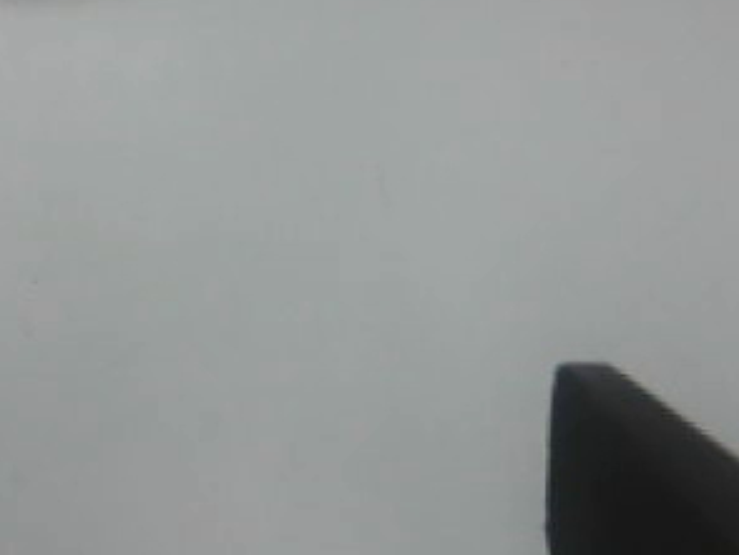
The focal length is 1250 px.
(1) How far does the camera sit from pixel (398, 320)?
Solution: It's about 44cm away.
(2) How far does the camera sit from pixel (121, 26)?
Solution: It's about 52cm away.
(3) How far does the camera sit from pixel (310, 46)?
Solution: It's about 52cm away.
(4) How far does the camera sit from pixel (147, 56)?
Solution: It's about 51cm away.
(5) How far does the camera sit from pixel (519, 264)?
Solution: It's about 46cm away.
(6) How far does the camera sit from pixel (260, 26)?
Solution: It's about 52cm away.
